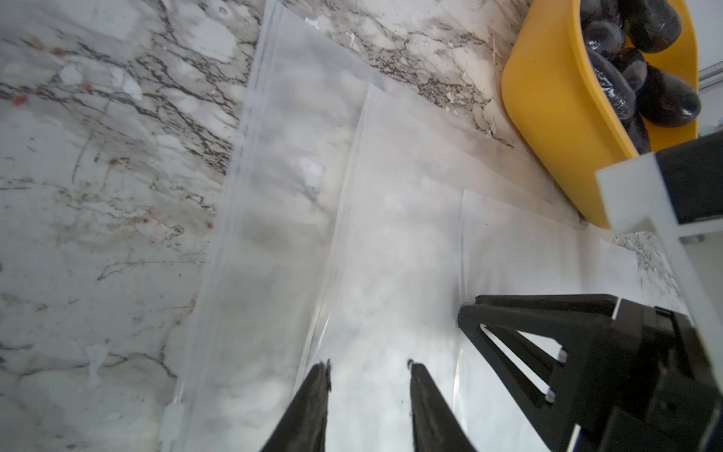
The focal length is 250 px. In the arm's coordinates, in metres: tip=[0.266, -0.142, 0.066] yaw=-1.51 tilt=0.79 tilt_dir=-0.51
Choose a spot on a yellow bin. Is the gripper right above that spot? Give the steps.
Yellow bin: pixel (558, 109)
Spot straight below the gripper: (319, 342)
Error right in the picture ≈ 0.178 m
Error up in the picture ≈ 0.157 m
Picture right, in the arm's axes = (cos(yaw), sin(yaw)) = (cos(-1.51), sin(-1.51)) = (0.061, -0.998)
Picture up, in the arm's axes = (-sin(yaw), cos(yaw)) = (0.998, 0.061)
Move = error right × picture right + error up × picture up = 0.178 × (0.061, -0.998) + 0.157 × (0.998, 0.061) = (0.168, -0.168) m
Goal = tip + move = (0.266, -0.142) + (0.168, -0.168) = (0.434, -0.310) m
Length of the move = √(0.168² + (-0.168)²) = 0.238 m
Lined up (within 0.02 m)? 0.238 ≥ 0.02, so no
